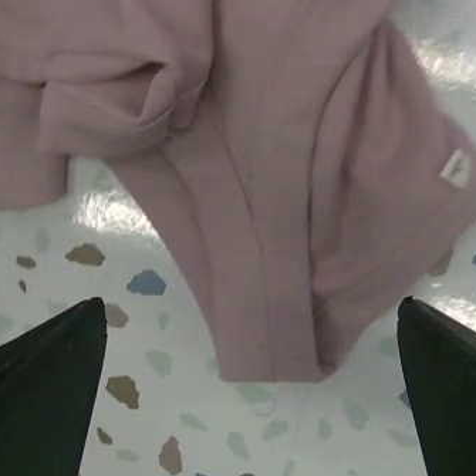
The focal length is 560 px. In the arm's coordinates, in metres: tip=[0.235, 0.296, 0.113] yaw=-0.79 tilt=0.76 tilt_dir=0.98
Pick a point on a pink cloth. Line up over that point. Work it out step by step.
Pink cloth: pixel (198, 43)
Spot straight below the gripper: (288, 265)
Offset right in the image ≈ -0.029 m
Offset up in the image ≈ 0.082 m
Image right, in the arm's axes = (cos(yaw), sin(yaw)) = (cos(-0.79), sin(-0.79)) = (0.704, -0.710)
Image up, in the arm's axes = (-sin(yaw), cos(yaw)) = (0.710, 0.704)
Move = offset right × image right + offset up × image up = -0.029 × (0.704, -0.710) + 0.082 × (0.710, 0.704) = (0.038, 0.078) m
Target = tip + move = (0.235, 0.296) + (0.038, 0.078) = (0.273, 0.374) m
Distance to move = √(0.038² + 0.078²) = 0.087 m
Lined up to begin with (within 0.02 m)? 0.087 ≥ 0.02, so no
